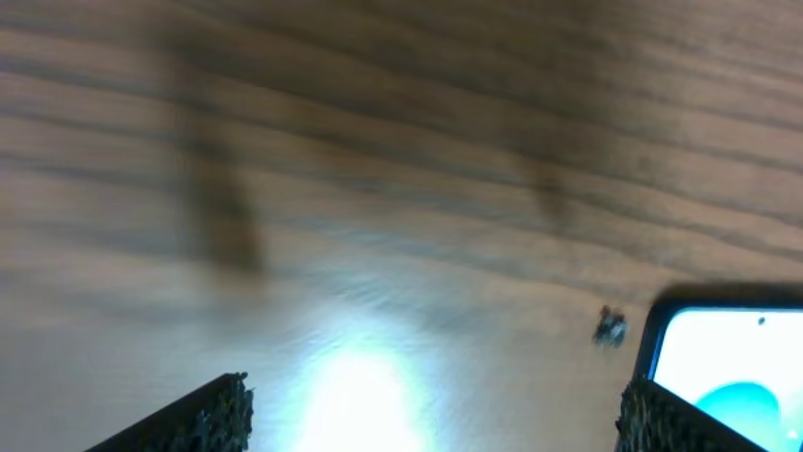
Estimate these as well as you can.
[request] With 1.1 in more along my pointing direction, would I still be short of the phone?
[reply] Yes
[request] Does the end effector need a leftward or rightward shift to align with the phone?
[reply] right
